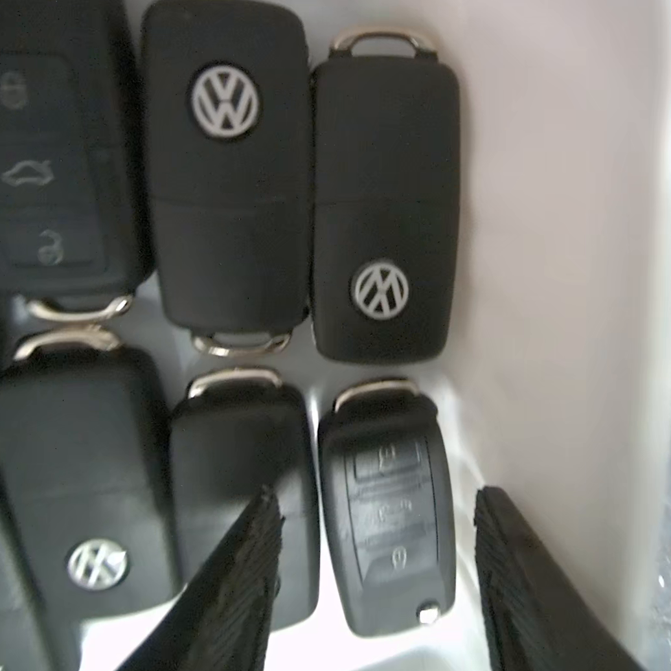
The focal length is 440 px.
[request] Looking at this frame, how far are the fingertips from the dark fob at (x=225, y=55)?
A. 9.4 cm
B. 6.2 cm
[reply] A
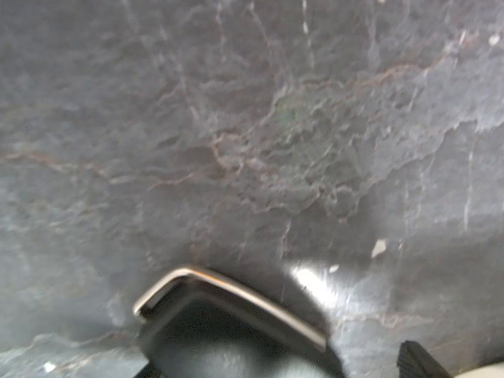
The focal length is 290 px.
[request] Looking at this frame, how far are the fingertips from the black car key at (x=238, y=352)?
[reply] 2.3 cm
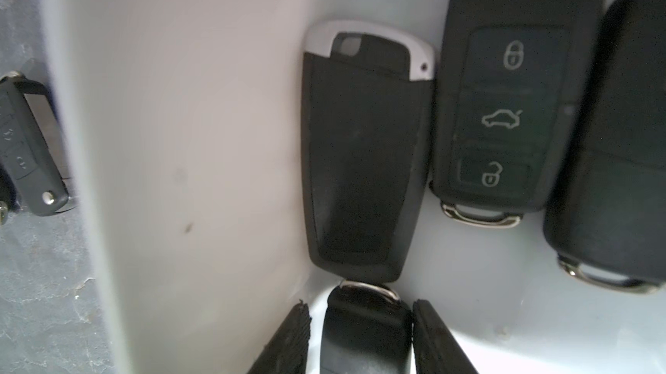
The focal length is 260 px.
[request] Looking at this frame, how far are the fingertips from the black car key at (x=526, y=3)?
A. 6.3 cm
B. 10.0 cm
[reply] B
